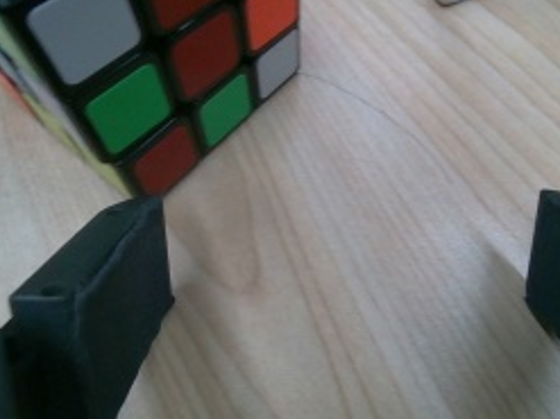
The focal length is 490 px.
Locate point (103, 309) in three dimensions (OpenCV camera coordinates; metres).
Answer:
(-0.023, 0.013, 0.066)

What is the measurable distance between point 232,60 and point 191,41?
0.013m

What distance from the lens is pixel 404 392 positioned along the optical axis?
9.4 cm

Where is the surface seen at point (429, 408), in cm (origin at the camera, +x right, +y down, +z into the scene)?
(2.8, 3.7, 9.3)

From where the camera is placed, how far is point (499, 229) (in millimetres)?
108

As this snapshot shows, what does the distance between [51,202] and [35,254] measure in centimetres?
1.3

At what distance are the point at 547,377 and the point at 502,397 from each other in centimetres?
1.0

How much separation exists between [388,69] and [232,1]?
5.4 centimetres

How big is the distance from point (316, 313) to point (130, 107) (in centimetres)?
5.4

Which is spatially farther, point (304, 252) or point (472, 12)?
point (472, 12)

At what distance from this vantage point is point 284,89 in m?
0.128

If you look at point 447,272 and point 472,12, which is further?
point 472,12

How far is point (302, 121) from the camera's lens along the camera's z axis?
0.406 ft

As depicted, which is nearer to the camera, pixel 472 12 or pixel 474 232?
pixel 474 232

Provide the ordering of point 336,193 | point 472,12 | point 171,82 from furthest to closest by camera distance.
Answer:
point 472,12
point 336,193
point 171,82

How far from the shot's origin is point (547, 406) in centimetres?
9.2

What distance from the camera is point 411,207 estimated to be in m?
0.111

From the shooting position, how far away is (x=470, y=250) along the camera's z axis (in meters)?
0.106

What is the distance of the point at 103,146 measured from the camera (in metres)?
0.091

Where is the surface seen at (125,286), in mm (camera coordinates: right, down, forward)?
(-22, 11, 73)

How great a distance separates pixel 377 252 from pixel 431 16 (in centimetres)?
7.6

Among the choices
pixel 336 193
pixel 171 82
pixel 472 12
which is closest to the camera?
pixel 171 82

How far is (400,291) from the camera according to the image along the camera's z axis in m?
0.103
